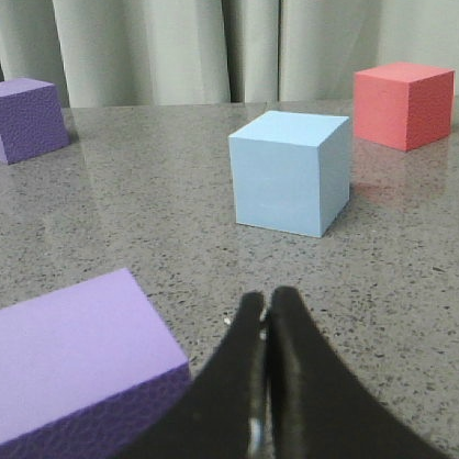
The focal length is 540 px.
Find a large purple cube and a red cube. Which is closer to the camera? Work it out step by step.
Large purple cube: pixel (54, 366), depth ≈ 15.5 cm
Red cube: pixel (404, 103), depth ≈ 44.7 cm
Compare the depths: 15.5 < 44.7
Answer: large purple cube
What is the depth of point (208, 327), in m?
0.261
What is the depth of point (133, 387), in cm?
14.7
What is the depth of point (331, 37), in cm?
60.6
